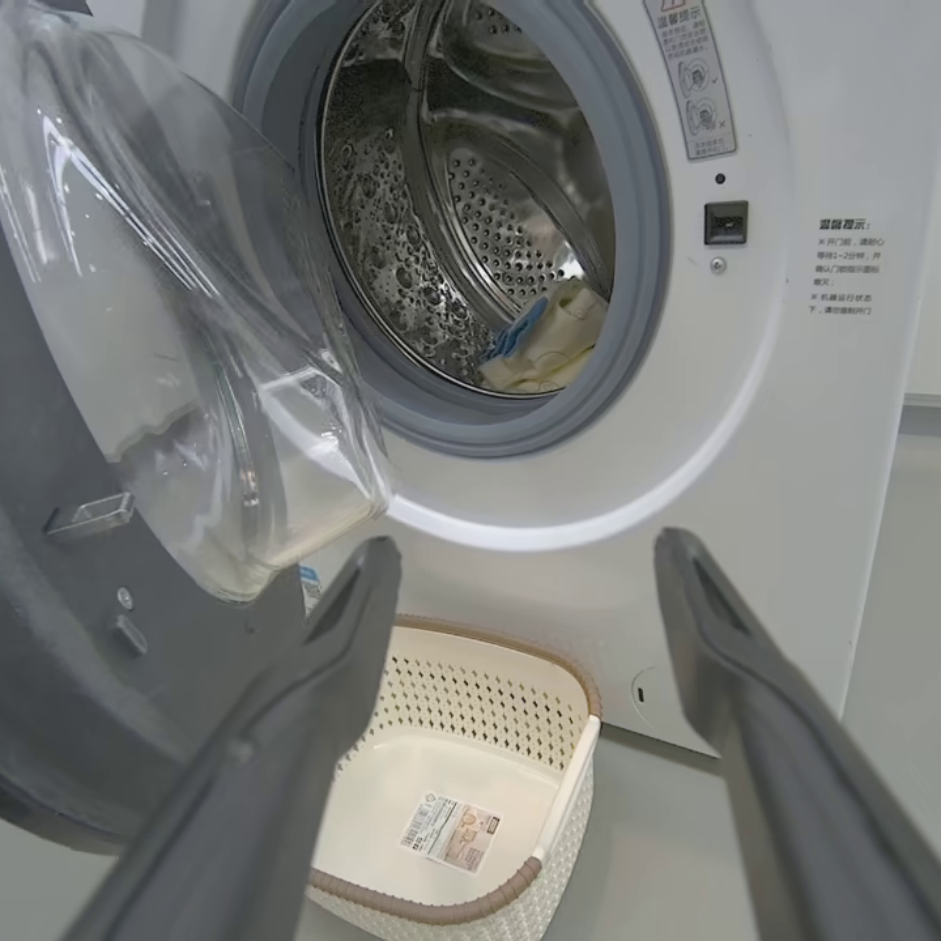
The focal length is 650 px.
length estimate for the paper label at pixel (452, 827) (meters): 0.072
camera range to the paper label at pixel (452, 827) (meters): 0.549
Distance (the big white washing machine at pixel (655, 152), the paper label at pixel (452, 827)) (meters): 0.536
